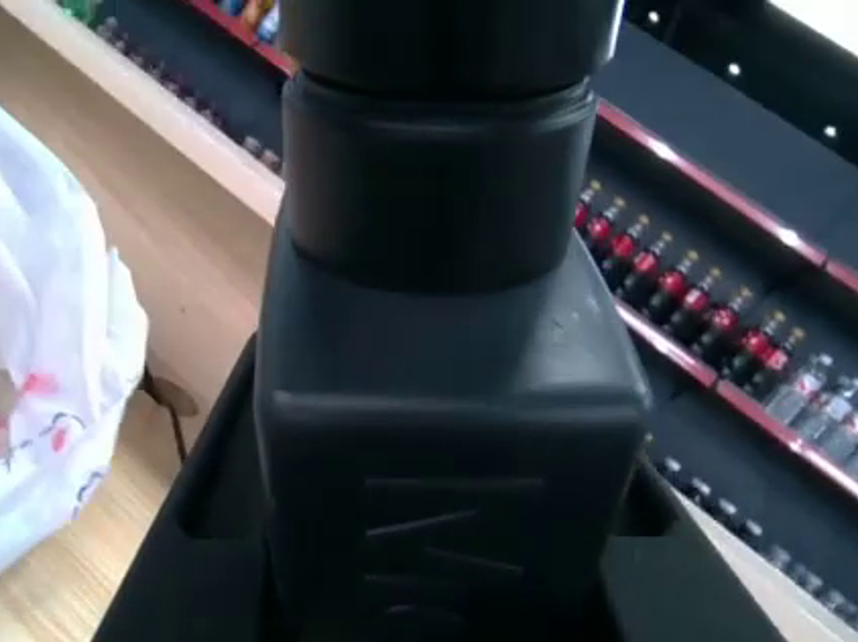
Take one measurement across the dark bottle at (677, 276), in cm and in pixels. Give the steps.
Actual size ≈ 21.7 cm
Edges: (651, 319), (694, 250)
Apparent size = √((694 - 651)² + (319 - 250)²) = 81 px
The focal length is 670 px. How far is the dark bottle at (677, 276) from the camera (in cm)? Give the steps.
Distance from the camera = focal length · actual size / apparent size = 670 · 21.7 / 81 = 179.5 cm
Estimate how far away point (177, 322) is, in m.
0.534
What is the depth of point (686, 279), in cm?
176.7
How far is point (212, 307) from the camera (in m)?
0.524
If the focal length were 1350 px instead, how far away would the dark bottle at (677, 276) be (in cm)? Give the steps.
Distance from the camera = focal length · actual size / apparent size = 1350 · 21.7 / 81 = 361.7 cm
